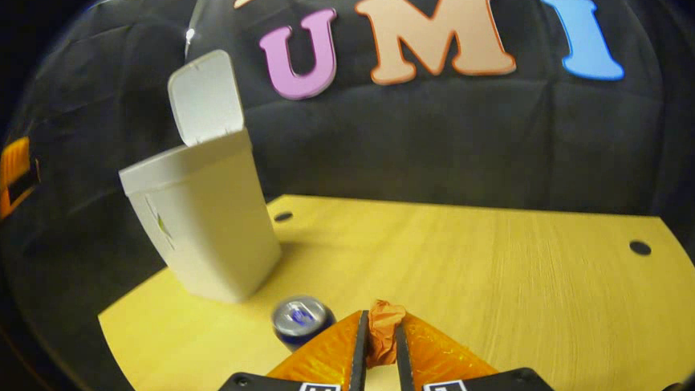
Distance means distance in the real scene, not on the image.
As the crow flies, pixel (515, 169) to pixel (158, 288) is 90.1 centimeters.
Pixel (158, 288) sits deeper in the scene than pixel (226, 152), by 8.9 centimeters.
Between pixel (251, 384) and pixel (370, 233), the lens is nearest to pixel (251, 384).
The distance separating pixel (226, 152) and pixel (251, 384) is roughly 35.8 centimeters.
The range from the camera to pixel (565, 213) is 45.9 centimeters.
